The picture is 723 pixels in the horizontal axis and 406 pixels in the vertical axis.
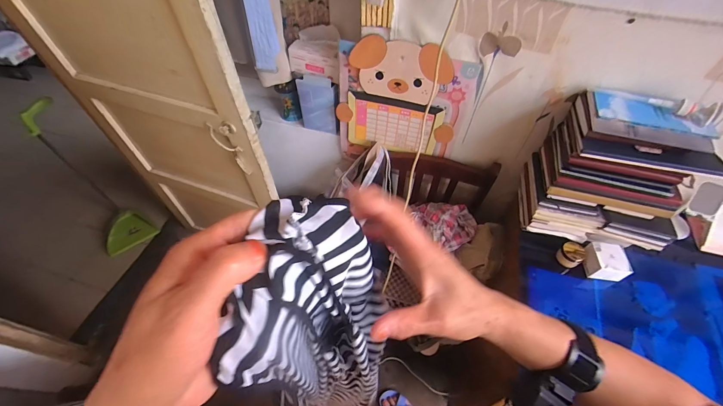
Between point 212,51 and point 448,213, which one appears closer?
point 212,51

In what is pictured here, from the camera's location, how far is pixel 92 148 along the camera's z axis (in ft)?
6.019

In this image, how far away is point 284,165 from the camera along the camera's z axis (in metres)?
1.269

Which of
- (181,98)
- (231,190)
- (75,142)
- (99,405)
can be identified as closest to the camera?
(99,405)

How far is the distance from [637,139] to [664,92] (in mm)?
150

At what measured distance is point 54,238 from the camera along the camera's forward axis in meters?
1.686

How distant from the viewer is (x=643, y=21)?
58.7 cm

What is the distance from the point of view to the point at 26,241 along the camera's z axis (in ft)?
5.407

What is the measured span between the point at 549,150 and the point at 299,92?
0.703m

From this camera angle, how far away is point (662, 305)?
28.36 inches

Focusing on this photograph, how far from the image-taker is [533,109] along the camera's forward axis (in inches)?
30.87

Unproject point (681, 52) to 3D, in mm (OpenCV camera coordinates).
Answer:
(613, -288, 602)

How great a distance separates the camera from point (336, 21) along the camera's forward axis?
86.5 cm

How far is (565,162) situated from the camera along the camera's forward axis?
0.699m

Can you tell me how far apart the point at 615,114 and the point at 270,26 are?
816mm

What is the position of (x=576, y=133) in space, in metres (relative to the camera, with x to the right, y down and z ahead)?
(0.468, -0.151, 0.686)

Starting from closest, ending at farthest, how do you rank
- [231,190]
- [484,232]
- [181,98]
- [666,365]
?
[666,365] → [181,98] → [484,232] → [231,190]

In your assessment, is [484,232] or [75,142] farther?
[75,142]

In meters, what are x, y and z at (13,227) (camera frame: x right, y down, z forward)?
(-1.905, 0.135, 1.724)

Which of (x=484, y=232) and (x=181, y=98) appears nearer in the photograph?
(x=181, y=98)

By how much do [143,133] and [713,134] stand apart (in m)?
1.576

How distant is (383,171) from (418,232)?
2.415 feet

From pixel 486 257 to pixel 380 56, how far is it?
0.647m
